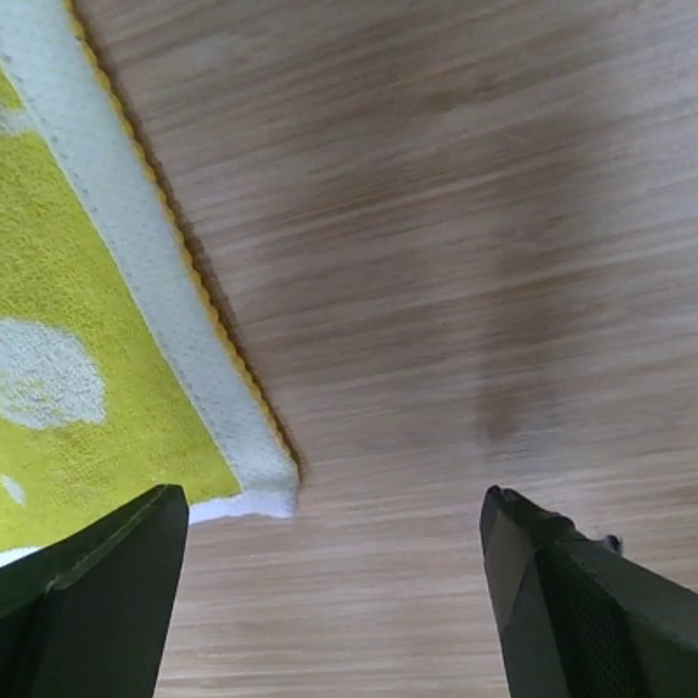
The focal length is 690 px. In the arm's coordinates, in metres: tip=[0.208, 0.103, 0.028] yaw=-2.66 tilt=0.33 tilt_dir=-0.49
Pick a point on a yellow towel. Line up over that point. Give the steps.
Yellow towel: at (9, 357)
Going straight down, the gripper lands at: (346, 453)
Gap right in the picture ≈ -0.081 m
Gap up in the picture ≈ 0.020 m
Picture right, in the arm's axes = (cos(yaw), sin(yaw)) = (cos(-2.66), sin(-2.66)) = (-0.886, -0.463)
Picture up, in the arm's axes = (-sin(yaw), cos(yaw)) = (0.463, -0.886)
Move = gap right × picture right + gap up × picture up = -0.081 × (-0.886, -0.463) + 0.020 × (0.463, -0.886) = (0.081, 0.020) m
Target = tip + move = (0.208, 0.103) + (0.081, 0.020) = (0.289, 0.123) m
Distance to move = √(0.081² + 0.020²) = 0.083 m
Lined up before the move (within 0.02 m)? 0.083 ≥ 0.02, so no
